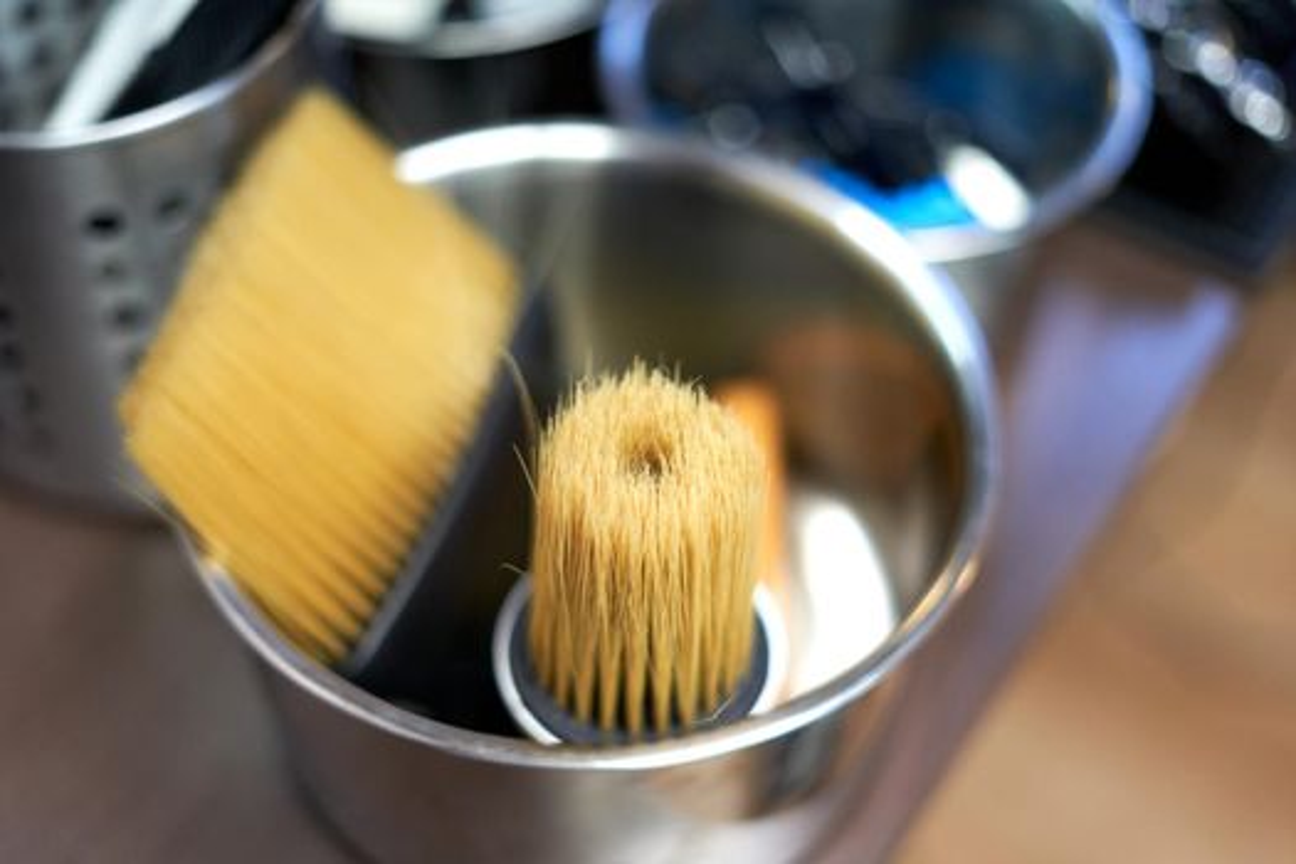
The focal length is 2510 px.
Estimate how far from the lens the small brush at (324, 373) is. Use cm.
38.9
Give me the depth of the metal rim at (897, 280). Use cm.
41.9
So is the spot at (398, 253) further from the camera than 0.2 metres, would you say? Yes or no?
yes
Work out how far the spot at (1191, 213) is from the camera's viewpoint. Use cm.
49.5
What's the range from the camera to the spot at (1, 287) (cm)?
39.7
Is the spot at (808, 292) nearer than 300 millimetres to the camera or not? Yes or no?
no
